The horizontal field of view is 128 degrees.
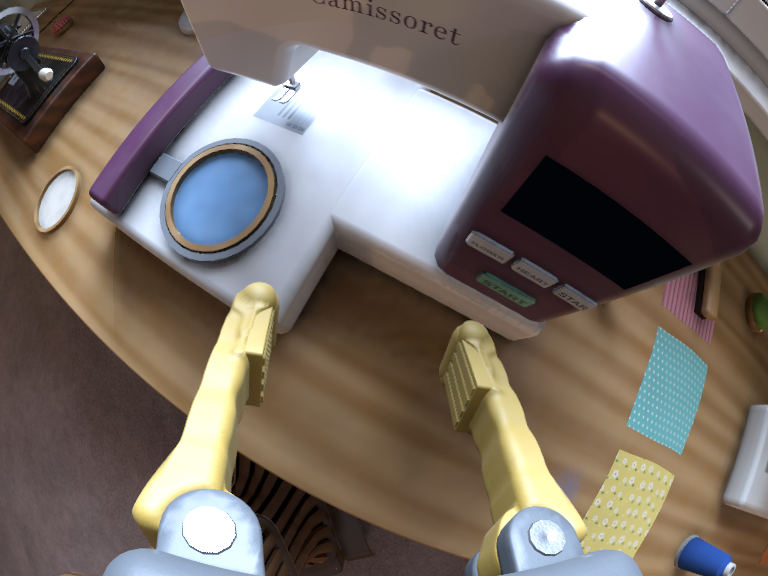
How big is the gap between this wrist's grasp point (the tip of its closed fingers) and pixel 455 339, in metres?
0.04

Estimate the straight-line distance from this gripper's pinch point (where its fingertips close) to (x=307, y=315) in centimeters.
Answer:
23.6

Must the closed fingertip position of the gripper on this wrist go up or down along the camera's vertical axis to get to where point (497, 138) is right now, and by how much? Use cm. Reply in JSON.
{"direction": "up", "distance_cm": 9.2}

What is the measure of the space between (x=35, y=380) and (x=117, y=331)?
4.958 ft

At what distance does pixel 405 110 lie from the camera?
343mm

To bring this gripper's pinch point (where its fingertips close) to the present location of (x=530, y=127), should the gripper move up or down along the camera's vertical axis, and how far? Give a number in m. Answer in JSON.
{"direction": "up", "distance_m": 0.082}

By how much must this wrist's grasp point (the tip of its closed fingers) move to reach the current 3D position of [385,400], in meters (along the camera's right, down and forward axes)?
(0.009, 0.097, 0.209)

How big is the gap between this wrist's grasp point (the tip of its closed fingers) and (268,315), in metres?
0.04

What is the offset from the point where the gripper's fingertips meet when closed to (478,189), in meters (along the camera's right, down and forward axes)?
(0.060, -0.074, 0.047)

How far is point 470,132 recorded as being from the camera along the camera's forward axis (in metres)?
0.34

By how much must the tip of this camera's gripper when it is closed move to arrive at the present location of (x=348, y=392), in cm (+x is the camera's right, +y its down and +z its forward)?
(-2.9, 8.8, 20.9)

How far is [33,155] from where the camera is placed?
1.291 feet

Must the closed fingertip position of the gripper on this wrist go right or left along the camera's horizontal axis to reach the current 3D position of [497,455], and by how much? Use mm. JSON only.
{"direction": "right", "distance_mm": 39}

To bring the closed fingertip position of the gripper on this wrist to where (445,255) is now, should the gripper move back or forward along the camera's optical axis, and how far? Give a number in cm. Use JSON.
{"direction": "forward", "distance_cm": 14.0}

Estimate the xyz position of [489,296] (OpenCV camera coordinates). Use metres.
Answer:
(0.094, 0.008, 0.298)

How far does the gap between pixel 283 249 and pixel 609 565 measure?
0.31m

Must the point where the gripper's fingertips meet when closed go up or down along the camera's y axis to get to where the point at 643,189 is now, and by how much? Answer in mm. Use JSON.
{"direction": "up", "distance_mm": 58}

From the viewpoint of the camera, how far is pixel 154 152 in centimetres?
30.0

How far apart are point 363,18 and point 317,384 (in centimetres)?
32.0

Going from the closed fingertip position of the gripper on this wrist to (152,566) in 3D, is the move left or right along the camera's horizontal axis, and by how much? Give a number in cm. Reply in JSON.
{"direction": "left", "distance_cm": 2.0}
